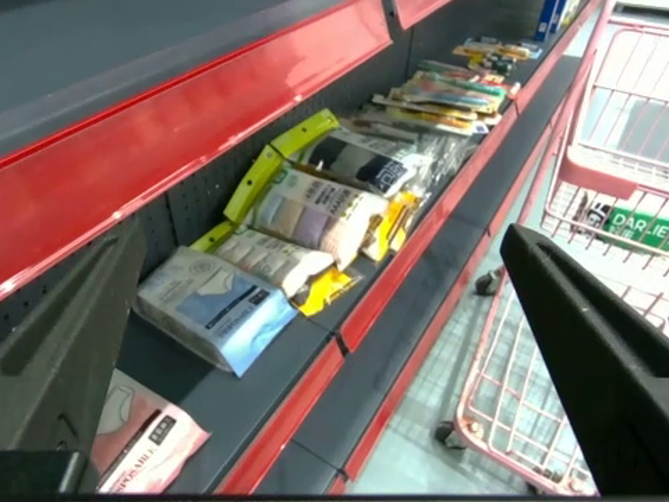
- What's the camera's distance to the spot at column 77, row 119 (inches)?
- 6.0 in.
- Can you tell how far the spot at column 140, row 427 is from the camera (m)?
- 0.427 m.
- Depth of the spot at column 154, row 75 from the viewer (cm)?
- 17.3 cm.
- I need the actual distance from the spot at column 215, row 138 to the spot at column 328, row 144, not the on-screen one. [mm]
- 552 mm.
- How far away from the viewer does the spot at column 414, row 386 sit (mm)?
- 1068 mm.
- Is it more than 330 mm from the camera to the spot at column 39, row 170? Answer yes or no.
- No.
